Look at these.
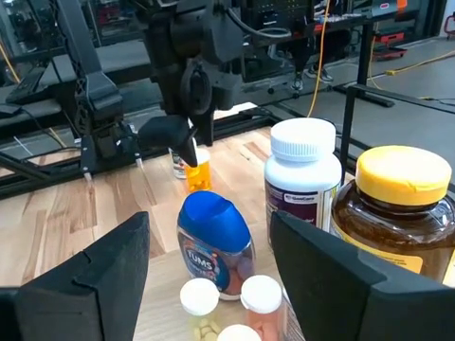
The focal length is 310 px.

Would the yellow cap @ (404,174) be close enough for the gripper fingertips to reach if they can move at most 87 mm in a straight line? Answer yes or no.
no
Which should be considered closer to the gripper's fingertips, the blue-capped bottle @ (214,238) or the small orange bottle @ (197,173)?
the blue-capped bottle
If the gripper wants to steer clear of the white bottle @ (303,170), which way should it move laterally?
left
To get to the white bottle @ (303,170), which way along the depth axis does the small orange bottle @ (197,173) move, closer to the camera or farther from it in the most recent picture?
closer
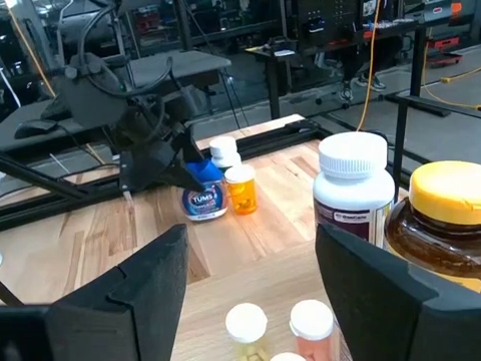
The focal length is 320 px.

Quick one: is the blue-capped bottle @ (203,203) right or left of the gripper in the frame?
left
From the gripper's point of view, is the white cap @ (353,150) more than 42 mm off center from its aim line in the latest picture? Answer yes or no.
yes
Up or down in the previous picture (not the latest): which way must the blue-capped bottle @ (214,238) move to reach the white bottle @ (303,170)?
up
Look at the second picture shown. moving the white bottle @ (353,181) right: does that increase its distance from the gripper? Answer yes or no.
yes
